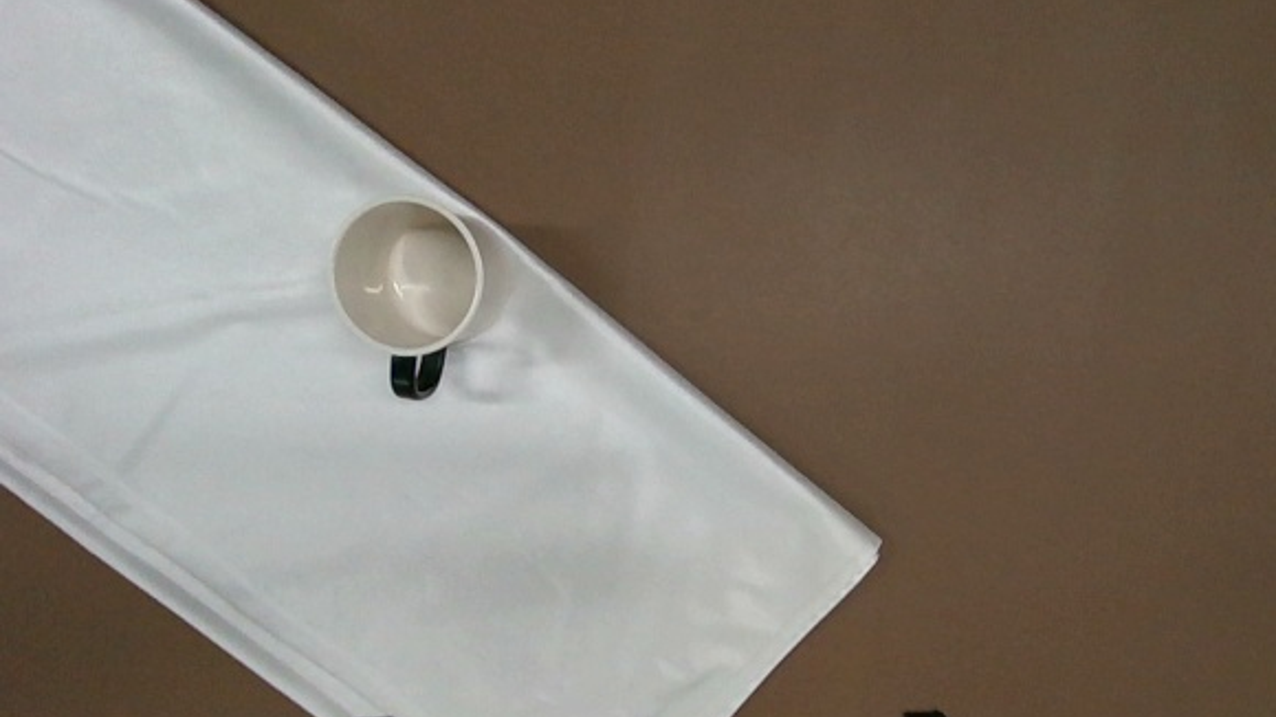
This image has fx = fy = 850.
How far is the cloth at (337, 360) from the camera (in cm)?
61.8
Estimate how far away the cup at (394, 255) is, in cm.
55.9
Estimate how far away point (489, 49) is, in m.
0.57
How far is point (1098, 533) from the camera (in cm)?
60.1
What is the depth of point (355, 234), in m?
0.55
